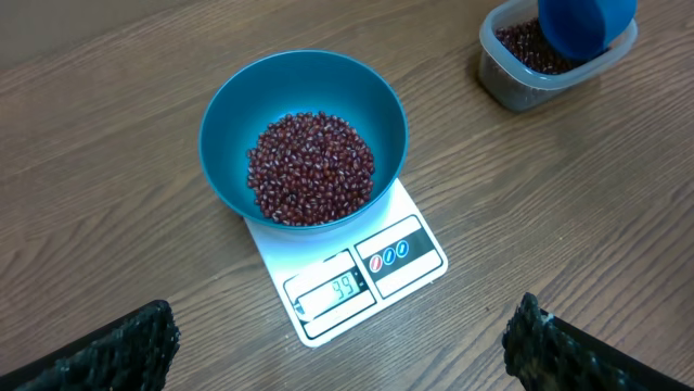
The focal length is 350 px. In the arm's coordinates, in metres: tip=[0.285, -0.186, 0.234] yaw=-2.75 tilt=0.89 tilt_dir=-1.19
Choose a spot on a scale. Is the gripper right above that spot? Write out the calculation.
Scale: at (373, 266)
Going straight down, the gripper lands at: (340, 348)
Gap right in the picture ≈ 0.029 m
Gap up in the picture ≈ 0.070 m
Picture right, in the arm's axes = (cos(yaw), sin(yaw)) = (cos(-2.75), sin(-2.75)) = (-0.924, -0.382)
Picture up, in the arm's axes = (-sin(yaw), cos(yaw)) = (0.382, -0.924)
Move = gap right · picture right + gap up · picture up = 0.029 · (-0.924, -0.382) + 0.070 · (0.382, -0.924) = (0.000, -0.076) m
Target = tip + move = (0.285, -0.186) + (0.000, -0.076) = (0.285, -0.262) m
Length of the move = √(0.000² + (-0.076)²) = 0.076 m
Lined up (within 0.02 m)? 0.076 ≥ 0.02, so no
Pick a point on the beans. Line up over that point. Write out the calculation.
Beans: at (311, 168)
Going straight down, the gripper lands at: (340, 348)
Gap right in the picture ≈ -0.031 m
Gap up in the picture ≈ 0.151 m
Picture right, in the arm's axes = (cos(yaw), sin(yaw)) = (cos(-2.75), sin(-2.75)) = (-0.924, -0.382)
Picture up, in the arm's axes = (-sin(yaw), cos(yaw)) = (0.382, -0.924)
Move = gap right · picture right + gap up · picture up = -0.031 · (-0.924, -0.382) + 0.151 · (0.382, -0.924) = (0.086, -0.128) m
Target = tip + move = (0.285, -0.186) + (0.086, -0.128) = (0.371, -0.314) m
Length of the move = √(0.086² + (-0.128)²) = 0.154 m
Lined up to begin with (within 0.02 m)? 0.154 ≥ 0.02, so no
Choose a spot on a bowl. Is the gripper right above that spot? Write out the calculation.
Bowl: at (221, 120)
Going straight down, the gripper lands at: (340, 348)
Gap right in the picture ≈ -0.108 m
Gap up in the picture ≈ 0.180 m
Picture right, in the arm's axes = (cos(yaw), sin(yaw)) = (cos(-2.75), sin(-2.75)) = (-0.924, -0.382)
Picture up, in the arm's axes = (-sin(yaw), cos(yaw)) = (0.382, -0.924)
Move = gap right · picture right + gap up · picture up = -0.108 · (-0.924, -0.382) + 0.180 · (0.382, -0.924) = (0.169, -0.125) m
Target = tip + move = (0.285, -0.186) + (0.169, -0.125) = (0.454, -0.311) m
Length of the move = √(0.169² + (-0.125)²) = 0.210 m
Lined up (within 0.02 m)? 0.210 ≥ 0.02, so no
